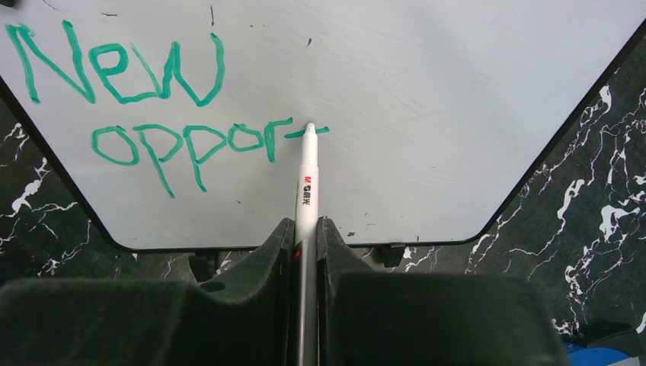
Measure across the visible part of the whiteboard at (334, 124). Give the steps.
Actual span ≈ 27.6 cm
Endpoints: (34, 124), (561, 124)
Span in the image = 561 − 34 = 527 px
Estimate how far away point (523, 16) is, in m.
0.14
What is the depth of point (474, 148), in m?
0.19
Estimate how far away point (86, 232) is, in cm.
26.8
